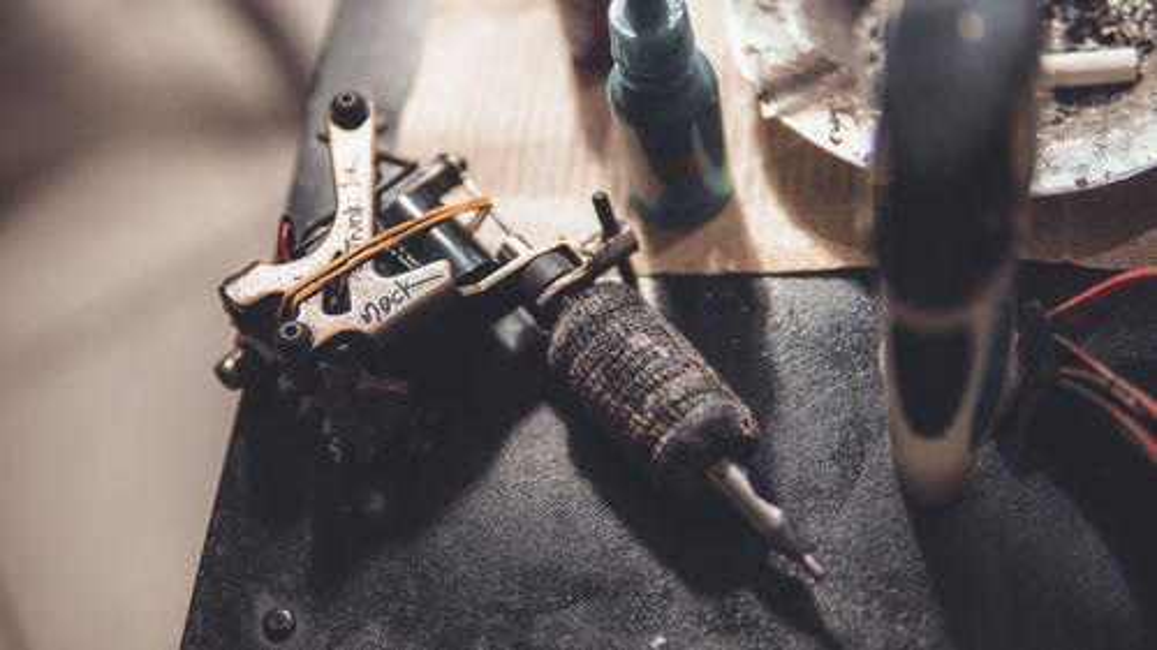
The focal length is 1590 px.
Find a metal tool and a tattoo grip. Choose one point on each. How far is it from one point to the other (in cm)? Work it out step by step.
Metal tool: at (454, 278), depth ~ 41.0 cm
Tattoo grip: at (649, 387), depth ~ 38.7 cm
Gap across the image ~ 5.6 cm
Depth gap = 41.0 - 38.7 = 2.3 cm
Distance = sqrt(gap across the image**2 + depth gap**2) = sqrt(5.6**2 + 2.3**2) = 6.1 cm
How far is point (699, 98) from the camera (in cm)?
42.4
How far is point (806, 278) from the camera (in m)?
0.437
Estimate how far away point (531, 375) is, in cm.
43.5
